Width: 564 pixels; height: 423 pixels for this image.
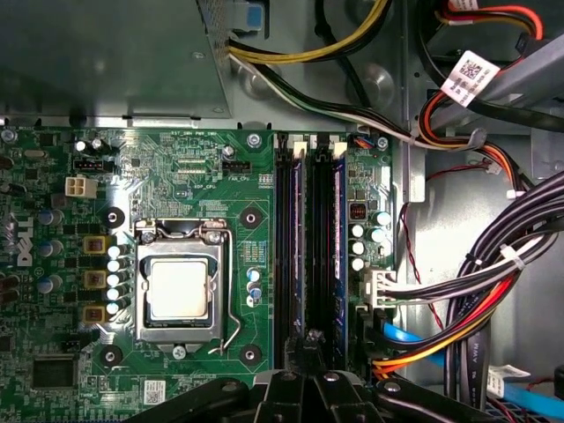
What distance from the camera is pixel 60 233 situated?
18.8 cm

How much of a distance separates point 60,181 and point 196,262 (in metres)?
0.087

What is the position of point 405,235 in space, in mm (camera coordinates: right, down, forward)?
(75, 12, 209)

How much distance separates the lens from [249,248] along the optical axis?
0.635 ft

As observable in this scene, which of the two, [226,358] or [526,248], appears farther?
[226,358]

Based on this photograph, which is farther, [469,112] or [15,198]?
[15,198]

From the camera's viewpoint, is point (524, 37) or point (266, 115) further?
point (266, 115)

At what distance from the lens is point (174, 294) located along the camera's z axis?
0.185 metres

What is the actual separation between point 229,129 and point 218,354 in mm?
124

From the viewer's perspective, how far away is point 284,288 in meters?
0.191

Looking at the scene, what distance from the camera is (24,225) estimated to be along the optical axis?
0.614 feet

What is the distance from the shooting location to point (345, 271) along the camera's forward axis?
175 millimetres

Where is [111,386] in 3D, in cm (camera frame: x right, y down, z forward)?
(-9.2, 9.2, 18.7)

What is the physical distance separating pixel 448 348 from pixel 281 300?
8.4 cm

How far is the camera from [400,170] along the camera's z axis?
209mm

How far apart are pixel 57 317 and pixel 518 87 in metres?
0.236

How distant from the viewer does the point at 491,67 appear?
0.391ft
